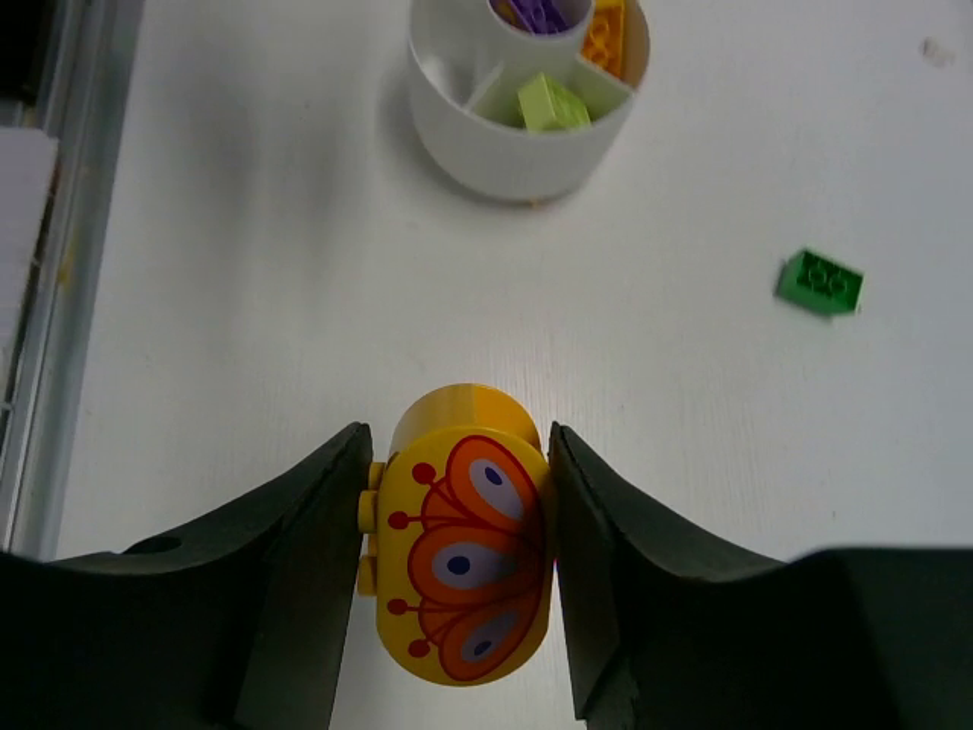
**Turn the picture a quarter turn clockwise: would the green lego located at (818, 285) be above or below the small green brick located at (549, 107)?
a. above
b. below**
b

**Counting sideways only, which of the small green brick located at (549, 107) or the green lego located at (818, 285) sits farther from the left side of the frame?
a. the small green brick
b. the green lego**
b

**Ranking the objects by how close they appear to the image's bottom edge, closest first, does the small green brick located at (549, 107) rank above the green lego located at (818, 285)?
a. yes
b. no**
b

